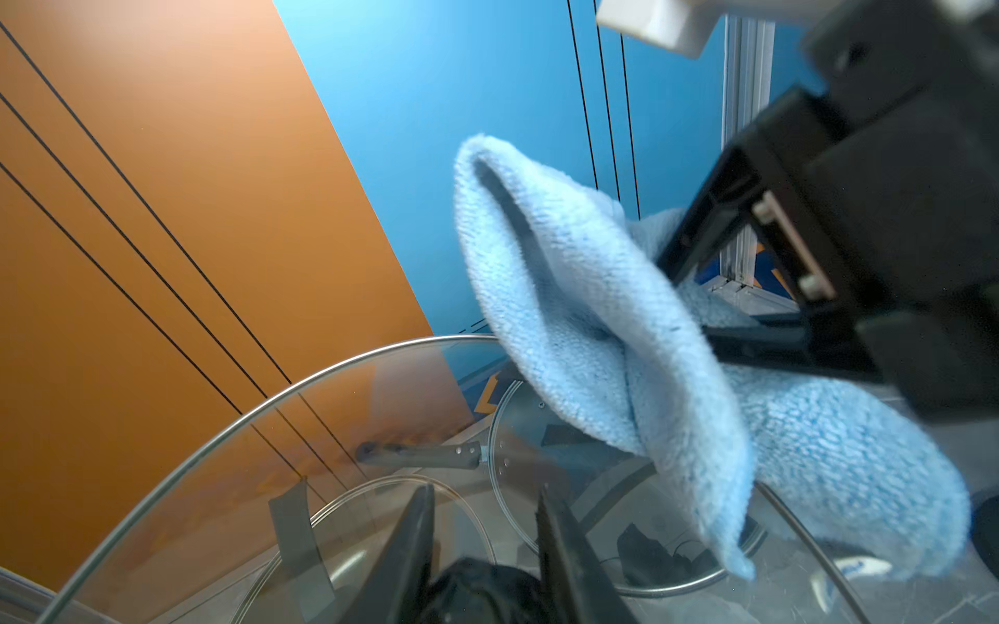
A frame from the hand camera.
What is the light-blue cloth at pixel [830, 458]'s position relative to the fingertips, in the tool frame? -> 9.6 cm to the right, 0.8 cm up and 0.7 cm forward
